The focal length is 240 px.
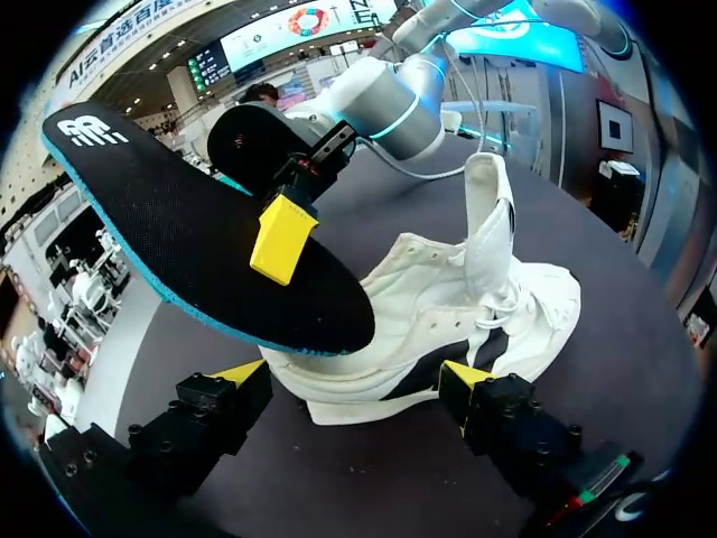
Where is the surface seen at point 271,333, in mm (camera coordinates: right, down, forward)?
(-32, 22, 83)

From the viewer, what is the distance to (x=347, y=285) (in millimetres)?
137

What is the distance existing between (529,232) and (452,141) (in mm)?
596

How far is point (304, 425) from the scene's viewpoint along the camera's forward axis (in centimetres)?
18.7

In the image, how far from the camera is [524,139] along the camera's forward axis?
184.2 cm

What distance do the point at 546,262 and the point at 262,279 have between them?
1.071 ft

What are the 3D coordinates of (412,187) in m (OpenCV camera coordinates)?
(0.123, -0.189, 0.480)

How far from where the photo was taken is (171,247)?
0.207 feet

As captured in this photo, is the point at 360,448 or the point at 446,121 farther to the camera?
the point at 446,121

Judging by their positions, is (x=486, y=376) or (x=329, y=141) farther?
(x=329, y=141)

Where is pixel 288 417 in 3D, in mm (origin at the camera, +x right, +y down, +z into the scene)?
(-67, 140, 196)

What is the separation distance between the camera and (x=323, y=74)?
4.330 metres

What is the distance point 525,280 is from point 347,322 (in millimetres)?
139

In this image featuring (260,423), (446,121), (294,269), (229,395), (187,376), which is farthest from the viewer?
(446,121)

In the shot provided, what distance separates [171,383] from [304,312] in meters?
0.333

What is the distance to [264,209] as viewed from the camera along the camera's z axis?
119 millimetres

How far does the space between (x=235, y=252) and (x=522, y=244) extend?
1.130ft

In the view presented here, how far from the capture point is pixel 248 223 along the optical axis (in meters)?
0.106

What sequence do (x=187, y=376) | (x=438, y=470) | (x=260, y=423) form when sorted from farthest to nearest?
(x=187, y=376) > (x=260, y=423) > (x=438, y=470)

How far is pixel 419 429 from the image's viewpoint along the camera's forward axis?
0.530 feet

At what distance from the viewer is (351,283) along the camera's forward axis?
0.141 m

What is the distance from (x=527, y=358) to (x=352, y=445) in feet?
0.526

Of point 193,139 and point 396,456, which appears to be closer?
point 396,456
